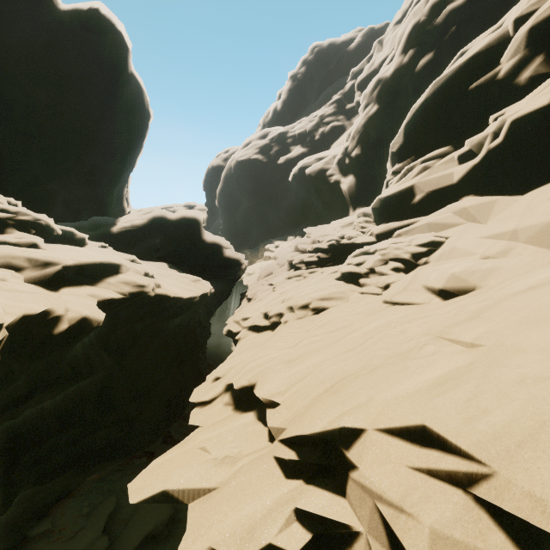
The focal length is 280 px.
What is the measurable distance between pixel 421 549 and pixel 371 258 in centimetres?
1181

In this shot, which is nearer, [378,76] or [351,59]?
[378,76]

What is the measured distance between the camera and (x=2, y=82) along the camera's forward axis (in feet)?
82.7

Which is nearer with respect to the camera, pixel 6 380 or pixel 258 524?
pixel 258 524

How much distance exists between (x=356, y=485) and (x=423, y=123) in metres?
19.2

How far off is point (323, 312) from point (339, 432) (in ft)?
25.3

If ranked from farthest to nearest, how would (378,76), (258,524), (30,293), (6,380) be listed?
1. (378,76)
2. (30,293)
3. (6,380)
4. (258,524)

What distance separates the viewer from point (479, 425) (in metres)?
2.41

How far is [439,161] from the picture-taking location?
14266 mm

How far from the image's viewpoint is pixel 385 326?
663 cm

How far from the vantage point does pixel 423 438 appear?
2650 millimetres

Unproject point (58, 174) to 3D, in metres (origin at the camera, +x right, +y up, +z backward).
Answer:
(-22.51, 10.43, -28.64)

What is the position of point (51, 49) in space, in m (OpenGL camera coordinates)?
(-20.73, 20.89, -25.47)

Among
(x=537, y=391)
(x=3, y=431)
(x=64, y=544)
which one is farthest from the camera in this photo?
(x=64, y=544)

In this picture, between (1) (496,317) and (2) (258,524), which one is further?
(1) (496,317)

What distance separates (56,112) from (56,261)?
28223mm

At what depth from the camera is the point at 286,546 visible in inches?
109

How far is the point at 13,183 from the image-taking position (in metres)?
24.4

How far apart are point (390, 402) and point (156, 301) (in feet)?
33.6

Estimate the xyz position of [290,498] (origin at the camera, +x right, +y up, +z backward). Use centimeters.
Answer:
(19, -261, -320)

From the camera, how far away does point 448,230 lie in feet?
38.1

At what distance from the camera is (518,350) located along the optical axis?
3.68m

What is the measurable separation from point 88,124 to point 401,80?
34584mm
